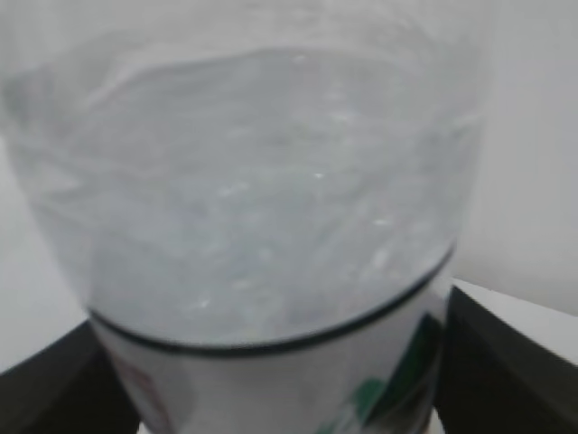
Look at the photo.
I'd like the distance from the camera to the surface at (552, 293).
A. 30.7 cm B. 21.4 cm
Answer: B
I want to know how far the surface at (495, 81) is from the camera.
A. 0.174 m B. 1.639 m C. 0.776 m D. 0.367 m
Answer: A
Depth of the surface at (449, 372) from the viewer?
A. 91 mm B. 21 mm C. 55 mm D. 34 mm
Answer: A
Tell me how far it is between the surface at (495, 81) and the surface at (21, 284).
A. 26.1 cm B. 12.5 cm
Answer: A
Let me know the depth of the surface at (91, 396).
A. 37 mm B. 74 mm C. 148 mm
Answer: B
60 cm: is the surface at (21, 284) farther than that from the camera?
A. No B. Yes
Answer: A
